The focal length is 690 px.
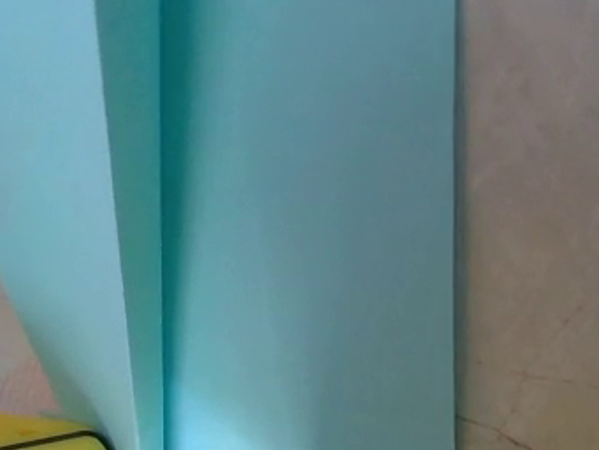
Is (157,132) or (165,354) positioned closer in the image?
(157,132)

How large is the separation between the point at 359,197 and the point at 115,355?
6.3cm

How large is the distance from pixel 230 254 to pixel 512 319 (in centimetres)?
3.8

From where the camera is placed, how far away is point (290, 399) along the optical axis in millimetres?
94

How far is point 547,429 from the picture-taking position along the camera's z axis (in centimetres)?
6.9

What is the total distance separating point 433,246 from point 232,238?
1.13 inches

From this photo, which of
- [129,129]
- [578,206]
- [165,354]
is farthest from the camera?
[165,354]

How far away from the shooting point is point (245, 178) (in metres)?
0.08

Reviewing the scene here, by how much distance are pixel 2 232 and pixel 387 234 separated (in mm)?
80

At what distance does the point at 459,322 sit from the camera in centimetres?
7.0

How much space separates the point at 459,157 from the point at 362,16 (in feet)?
0.05

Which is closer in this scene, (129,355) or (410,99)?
(410,99)

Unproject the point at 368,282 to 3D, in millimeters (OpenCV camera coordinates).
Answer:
(8, 6, 76)

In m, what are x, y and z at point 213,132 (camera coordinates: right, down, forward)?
(-0.010, -0.010, 0.081)

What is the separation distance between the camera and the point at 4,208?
12.0cm

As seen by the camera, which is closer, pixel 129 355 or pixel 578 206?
pixel 578 206

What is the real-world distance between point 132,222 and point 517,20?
6.1 cm

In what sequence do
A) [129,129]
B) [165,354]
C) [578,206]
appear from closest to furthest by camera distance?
[578,206]
[129,129]
[165,354]

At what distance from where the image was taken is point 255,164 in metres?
0.08

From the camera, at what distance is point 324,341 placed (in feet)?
0.28

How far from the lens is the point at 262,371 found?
3.77 inches

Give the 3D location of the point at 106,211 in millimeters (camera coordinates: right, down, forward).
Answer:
(-27, -2, 98)

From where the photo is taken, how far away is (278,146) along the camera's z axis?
7.6 cm
